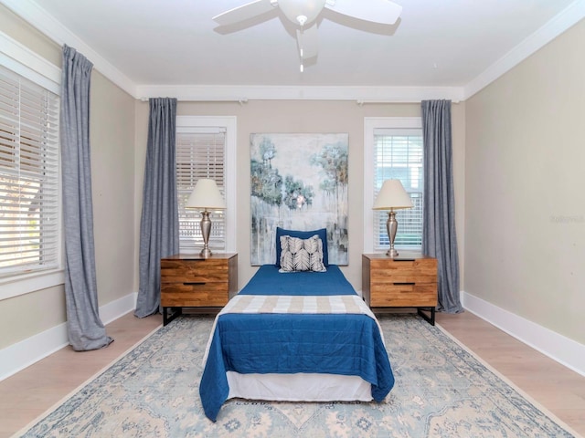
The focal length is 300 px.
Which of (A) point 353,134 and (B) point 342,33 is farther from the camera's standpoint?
(A) point 353,134

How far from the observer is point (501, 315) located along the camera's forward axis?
3.04 metres

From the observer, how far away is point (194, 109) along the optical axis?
3.77 meters

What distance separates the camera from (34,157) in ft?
7.88

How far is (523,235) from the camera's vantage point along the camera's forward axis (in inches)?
110

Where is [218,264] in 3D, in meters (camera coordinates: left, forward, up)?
(0.77, 3.12, -0.47)

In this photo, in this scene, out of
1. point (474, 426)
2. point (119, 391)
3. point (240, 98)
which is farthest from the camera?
point (240, 98)

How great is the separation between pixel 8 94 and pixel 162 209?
166 cm

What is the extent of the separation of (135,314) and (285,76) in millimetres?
3200

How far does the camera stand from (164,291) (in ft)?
10.2

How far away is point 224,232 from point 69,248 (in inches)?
64.0

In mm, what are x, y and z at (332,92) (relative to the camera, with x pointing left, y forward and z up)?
(-489, 3723, 1556)

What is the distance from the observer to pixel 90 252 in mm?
2674

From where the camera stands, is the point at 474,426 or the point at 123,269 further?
the point at 123,269

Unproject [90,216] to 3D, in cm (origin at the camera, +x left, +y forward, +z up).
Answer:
(181, 271, 2)

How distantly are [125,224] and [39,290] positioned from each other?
1.28 meters

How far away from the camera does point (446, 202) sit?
359 centimetres

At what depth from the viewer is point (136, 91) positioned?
372 centimetres

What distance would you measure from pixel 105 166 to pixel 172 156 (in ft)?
2.30

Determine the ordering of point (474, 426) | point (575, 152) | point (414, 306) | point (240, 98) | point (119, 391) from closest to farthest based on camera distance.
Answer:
point (474, 426)
point (119, 391)
point (575, 152)
point (414, 306)
point (240, 98)

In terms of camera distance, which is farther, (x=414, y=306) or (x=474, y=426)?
(x=414, y=306)

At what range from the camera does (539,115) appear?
261cm

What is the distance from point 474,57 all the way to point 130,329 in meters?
4.43
